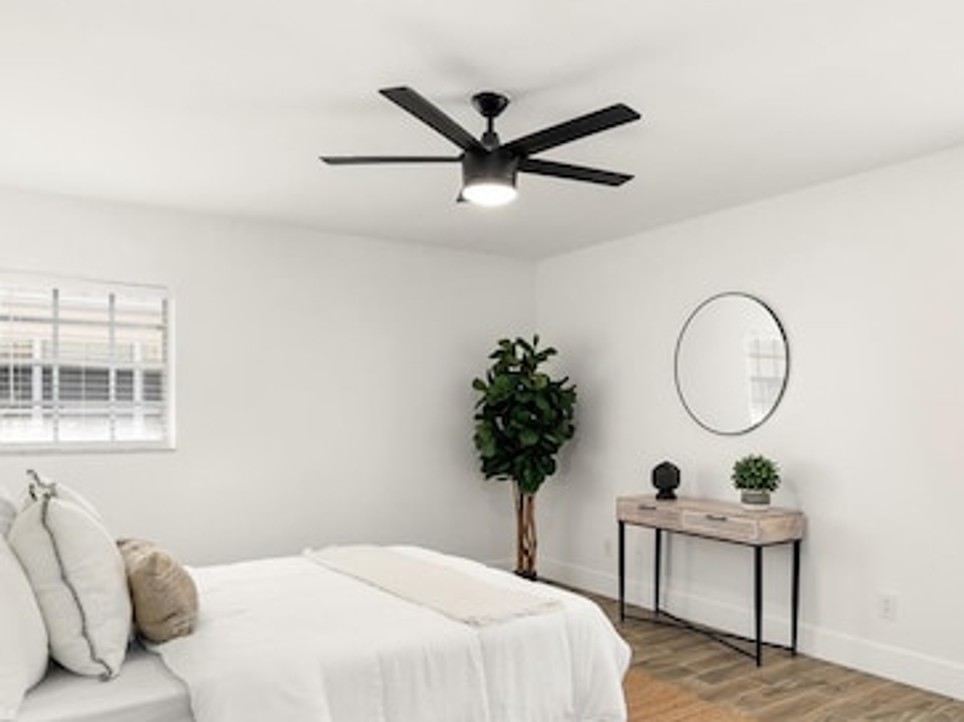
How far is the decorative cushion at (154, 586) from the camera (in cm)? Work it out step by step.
Edges: (138, 539), (159, 645)
Physical size ≈ 32.5 cm
Apparent size = √((159 − 138)² + (645 − 539)²) = 108 px
Focal length ≈ 780 px
Depth = focal length × physical size ÷ apparent size = 780 × 32.5 ÷ 108 = 234.7 cm
